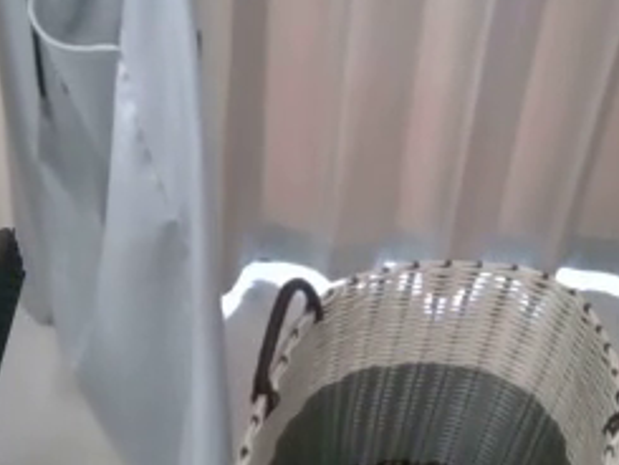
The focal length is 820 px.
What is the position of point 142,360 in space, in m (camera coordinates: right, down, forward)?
(-0.129, 0.099, 0.622)

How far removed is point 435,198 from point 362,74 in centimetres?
29.6

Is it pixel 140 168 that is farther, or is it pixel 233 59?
pixel 233 59

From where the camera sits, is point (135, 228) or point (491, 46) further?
point (491, 46)

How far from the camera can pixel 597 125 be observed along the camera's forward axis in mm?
1518

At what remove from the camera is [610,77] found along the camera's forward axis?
1.460 meters

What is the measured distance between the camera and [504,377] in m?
1.043

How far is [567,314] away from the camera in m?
0.979

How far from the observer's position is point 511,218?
1628mm

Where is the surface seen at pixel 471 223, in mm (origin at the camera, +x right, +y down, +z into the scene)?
(311, -16, 1601)

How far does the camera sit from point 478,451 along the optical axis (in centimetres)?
109.7

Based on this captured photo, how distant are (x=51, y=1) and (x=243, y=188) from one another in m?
1.024

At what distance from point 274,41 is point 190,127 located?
2.949 feet

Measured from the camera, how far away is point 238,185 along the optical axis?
4.886 ft

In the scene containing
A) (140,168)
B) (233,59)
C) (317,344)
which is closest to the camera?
(140,168)

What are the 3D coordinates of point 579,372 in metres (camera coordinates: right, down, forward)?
(0.318, 0.166, 0.969)

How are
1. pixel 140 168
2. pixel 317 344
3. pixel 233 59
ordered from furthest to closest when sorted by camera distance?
pixel 233 59, pixel 317 344, pixel 140 168

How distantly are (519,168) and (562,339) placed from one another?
630 mm

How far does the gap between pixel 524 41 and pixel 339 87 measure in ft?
1.044

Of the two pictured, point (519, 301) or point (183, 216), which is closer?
point (183, 216)

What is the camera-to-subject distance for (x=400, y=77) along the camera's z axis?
4.638 feet

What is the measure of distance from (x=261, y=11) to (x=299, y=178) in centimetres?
31.8

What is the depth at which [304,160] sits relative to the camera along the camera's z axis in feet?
4.883
